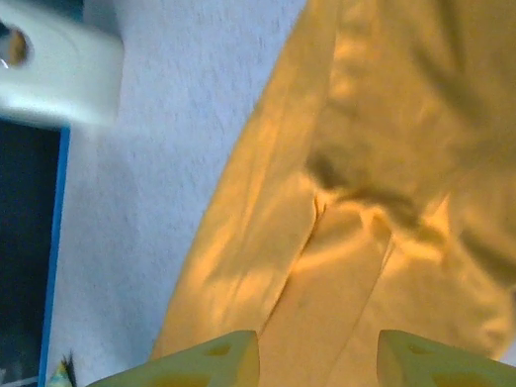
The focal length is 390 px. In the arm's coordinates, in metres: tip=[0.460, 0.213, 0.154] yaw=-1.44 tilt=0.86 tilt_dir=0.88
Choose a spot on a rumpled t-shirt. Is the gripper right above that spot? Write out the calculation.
Rumpled t-shirt: at (389, 143)
Spot straight below the gripper: (482, 298)
Offset right in the image ≈ -0.046 m
Offset up in the image ≈ 0.090 m
Image right, in the arm's axes = (cos(yaw), sin(yaw)) = (cos(-1.44), sin(-1.44)) = (0.130, -0.991)
Image up, in the arm's axes = (-sin(yaw), cos(yaw)) = (0.991, 0.130)
Move = offset right × image right + offset up × image up = -0.046 × (0.130, -0.991) + 0.090 × (0.991, 0.130) = (0.083, 0.057) m
Goal = tip + move = (0.460, 0.213) + (0.083, 0.057) = (0.543, 0.270) m
Distance to move = √(0.083² + 0.057²) = 0.101 m
Lined up (within 0.02 m)? 0.101 ≥ 0.02, so no
